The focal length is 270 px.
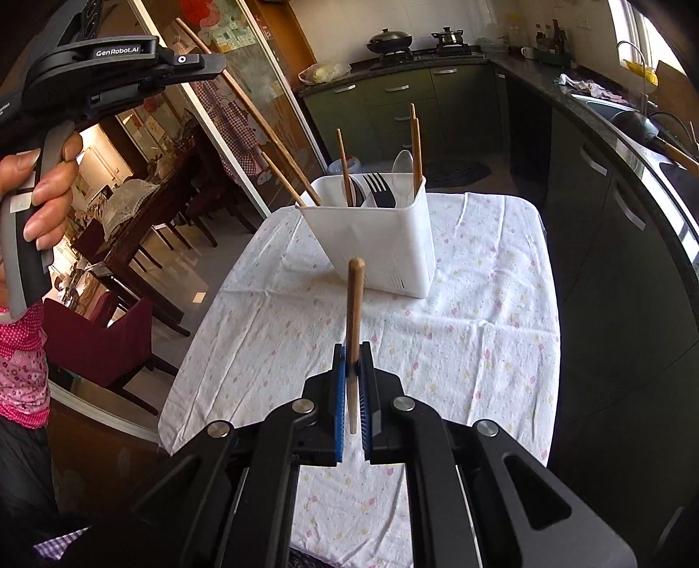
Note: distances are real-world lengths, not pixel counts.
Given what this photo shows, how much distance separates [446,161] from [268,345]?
6.185 feet

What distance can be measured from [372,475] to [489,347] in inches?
7.85

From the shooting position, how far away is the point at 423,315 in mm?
336

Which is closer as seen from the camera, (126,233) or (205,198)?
(126,233)

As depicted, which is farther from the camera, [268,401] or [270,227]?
[270,227]

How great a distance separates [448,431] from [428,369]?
24.2cm

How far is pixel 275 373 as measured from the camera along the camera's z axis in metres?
0.36

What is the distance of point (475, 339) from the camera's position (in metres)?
0.29

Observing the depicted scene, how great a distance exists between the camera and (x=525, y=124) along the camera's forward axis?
0.85 metres

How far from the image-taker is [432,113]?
1.43 metres

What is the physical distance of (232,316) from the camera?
46.9 cm

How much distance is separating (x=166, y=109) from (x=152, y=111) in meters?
0.33

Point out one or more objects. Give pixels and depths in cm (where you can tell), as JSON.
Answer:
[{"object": "holder", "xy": [385, 249], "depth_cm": 29.5}, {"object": "white spoon", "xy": [402, 164], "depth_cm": 27.2}, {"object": "black fork", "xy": [378, 186], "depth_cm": 29.5}, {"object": "cloth-covered table", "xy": [481, 350], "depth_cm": 28.5}, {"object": "dark red chair", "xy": [101, 345]}]

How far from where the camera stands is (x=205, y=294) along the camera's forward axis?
1.83 metres

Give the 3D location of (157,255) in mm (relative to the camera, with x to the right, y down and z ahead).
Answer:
(-2330, -406, 2711)

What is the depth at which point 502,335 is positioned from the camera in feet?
0.93

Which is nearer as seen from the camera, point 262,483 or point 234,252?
point 262,483

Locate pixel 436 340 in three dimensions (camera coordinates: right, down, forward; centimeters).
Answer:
(10.9, 6.3, 31.5)
